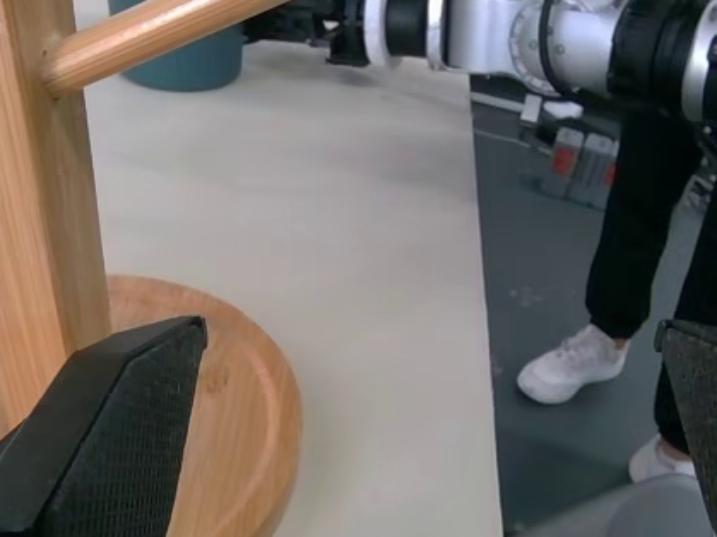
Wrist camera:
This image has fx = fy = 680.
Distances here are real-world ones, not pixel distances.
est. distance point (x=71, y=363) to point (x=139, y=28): 6.6 centimeters
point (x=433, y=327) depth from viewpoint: 26.4 centimeters
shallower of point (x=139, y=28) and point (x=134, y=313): point (x=139, y=28)
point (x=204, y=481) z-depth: 17.6 centimeters
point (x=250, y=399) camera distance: 20.1 centimeters
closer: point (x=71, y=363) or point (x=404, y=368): point (x=71, y=363)
